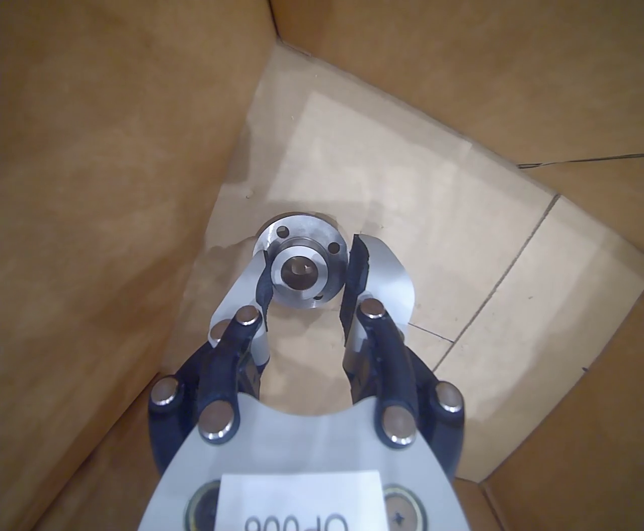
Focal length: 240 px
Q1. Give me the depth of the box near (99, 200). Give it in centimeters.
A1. 5.8 cm.

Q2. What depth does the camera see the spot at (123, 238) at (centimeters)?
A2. 7.3 cm.

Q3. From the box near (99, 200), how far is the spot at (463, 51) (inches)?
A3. 4.5 in.

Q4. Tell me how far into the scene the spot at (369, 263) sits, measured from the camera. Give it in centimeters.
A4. 10.3 cm.

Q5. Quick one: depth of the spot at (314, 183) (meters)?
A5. 0.133 m.

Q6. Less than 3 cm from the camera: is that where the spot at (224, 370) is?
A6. No.

